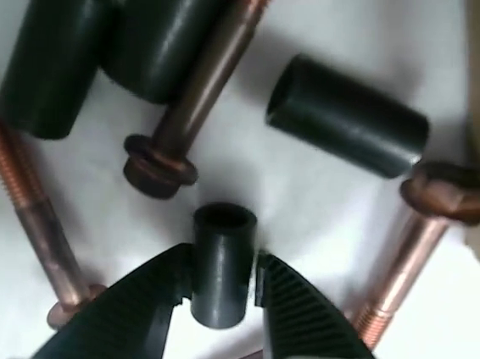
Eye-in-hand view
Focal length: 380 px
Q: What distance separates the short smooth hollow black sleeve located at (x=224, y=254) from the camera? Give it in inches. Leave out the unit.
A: 4.5
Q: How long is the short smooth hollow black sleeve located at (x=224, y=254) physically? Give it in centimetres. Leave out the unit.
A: 4.2
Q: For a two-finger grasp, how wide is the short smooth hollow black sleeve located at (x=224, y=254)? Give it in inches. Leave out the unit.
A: 0.7
